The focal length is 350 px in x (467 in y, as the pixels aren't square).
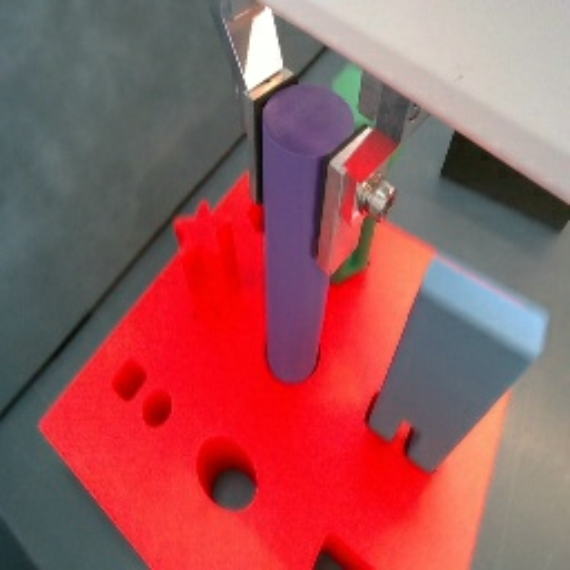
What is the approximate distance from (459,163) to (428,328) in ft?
0.915

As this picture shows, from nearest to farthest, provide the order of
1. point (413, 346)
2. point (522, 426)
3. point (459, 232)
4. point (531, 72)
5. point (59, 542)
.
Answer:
point (531, 72) → point (413, 346) → point (59, 542) → point (522, 426) → point (459, 232)

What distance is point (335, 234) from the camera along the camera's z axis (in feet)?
0.413

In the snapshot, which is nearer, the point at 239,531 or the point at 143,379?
the point at 239,531

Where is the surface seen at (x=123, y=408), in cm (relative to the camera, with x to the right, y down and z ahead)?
(-9.4, 5.5, 21.0)

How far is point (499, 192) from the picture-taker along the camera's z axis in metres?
0.345

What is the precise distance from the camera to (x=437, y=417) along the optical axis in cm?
15.5

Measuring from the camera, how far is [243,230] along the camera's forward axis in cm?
27.3

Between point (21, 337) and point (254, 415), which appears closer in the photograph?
point (254, 415)

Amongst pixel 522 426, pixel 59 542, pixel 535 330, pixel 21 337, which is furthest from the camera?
pixel 21 337

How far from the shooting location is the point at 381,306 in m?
0.239

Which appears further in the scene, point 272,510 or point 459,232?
point 459,232

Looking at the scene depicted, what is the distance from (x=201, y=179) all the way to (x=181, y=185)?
0.93 inches

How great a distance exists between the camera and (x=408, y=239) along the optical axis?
0.871 ft

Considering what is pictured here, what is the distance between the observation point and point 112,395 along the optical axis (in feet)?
0.704

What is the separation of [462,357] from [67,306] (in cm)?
29.3

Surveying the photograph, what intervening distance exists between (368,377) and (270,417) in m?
0.063

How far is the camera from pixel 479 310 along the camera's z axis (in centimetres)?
11.8

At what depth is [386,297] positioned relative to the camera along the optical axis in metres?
0.243

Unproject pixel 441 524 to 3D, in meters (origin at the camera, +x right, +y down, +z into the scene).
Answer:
(0.084, 0.091, 0.178)

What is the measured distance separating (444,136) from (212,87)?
0.881 feet

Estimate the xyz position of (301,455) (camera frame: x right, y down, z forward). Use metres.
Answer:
(0.013, 0.071, 0.196)

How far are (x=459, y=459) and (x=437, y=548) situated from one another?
0.040 metres
